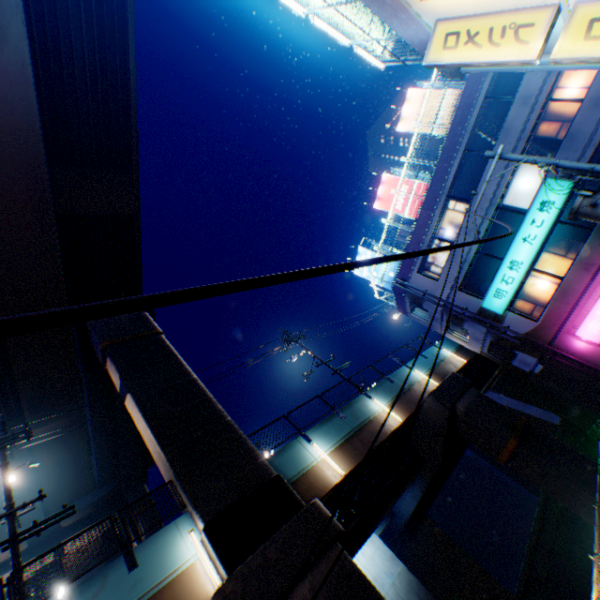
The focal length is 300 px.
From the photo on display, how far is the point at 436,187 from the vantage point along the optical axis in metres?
19.9

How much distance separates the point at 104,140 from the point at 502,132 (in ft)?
71.0

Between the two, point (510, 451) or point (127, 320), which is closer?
point (510, 451)

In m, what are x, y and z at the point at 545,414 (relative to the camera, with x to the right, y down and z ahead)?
(33.30, 15.60, 40.75)

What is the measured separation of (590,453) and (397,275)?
32.1m

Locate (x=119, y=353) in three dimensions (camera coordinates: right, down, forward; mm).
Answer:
(-9301, 2778, 15461)

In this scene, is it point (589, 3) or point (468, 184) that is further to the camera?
point (468, 184)

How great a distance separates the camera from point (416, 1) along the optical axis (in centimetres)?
679

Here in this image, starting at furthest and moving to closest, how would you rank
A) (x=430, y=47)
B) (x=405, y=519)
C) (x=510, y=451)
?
(x=405, y=519)
(x=510, y=451)
(x=430, y=47)

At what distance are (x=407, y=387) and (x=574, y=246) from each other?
11.9 meters

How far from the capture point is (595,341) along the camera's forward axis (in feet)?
51.5

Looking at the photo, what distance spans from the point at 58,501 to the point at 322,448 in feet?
68.5

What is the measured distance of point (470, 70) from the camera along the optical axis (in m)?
9.05

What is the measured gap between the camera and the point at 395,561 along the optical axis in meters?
17.9

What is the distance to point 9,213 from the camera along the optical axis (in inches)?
515

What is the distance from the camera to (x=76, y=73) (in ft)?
45.2

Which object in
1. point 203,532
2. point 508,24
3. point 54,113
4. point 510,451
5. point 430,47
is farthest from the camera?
point 510,451

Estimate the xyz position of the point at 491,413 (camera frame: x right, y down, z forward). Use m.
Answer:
(10.79, 6.41, 16.89)

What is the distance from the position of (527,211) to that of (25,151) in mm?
24501

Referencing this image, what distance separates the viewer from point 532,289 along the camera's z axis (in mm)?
17641

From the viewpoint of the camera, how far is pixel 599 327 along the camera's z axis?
15516 mm

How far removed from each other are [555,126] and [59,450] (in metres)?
34.9

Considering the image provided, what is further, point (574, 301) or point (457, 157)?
point (457, 157)
